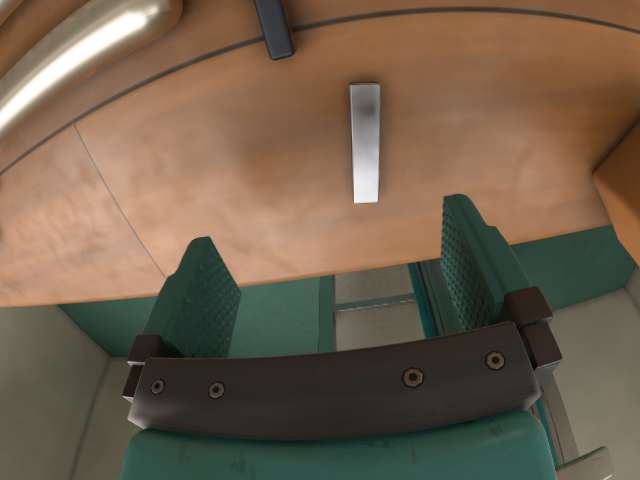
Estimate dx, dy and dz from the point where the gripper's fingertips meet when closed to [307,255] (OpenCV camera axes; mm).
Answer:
(-11, 4, 51)

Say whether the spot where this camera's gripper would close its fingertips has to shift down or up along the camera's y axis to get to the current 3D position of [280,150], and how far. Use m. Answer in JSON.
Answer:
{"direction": "up", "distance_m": 0.046}

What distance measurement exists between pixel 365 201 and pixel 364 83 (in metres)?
0.058

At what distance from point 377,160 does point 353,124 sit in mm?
21

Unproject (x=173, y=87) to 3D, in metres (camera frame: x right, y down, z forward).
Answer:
(-0.066, -0.068, 0.119)

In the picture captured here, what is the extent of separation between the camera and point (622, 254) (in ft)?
3.913

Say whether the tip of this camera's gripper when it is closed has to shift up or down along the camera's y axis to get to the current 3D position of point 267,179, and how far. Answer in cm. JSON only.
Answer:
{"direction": "up", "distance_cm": 3.4}

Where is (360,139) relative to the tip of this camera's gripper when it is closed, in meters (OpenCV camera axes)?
(0.014, -0.049, 0.001)

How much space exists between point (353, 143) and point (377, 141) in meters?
0.011

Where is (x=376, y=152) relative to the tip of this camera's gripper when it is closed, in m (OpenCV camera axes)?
(0.021, -0.044, 0.005)

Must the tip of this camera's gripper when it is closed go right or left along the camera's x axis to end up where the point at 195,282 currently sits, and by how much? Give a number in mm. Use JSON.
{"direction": "left", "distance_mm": 50}

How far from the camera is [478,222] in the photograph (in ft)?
0.314

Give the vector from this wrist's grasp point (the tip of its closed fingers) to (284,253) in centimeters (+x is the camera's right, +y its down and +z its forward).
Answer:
(-2.5, 0.3, 5.1)

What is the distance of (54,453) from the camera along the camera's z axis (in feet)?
3.726

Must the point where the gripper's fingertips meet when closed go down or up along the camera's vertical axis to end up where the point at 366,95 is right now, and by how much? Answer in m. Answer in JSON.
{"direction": "up", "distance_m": 0.064}

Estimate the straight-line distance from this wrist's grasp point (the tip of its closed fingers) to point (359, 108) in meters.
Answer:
0.061

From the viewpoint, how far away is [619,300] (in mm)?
1343

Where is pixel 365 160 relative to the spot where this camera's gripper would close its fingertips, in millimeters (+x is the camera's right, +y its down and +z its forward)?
(17, -41, 8)

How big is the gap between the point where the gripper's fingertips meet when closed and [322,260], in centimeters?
5.4

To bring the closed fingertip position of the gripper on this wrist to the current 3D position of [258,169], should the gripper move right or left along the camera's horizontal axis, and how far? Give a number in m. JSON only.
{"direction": "left", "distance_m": 0.034}
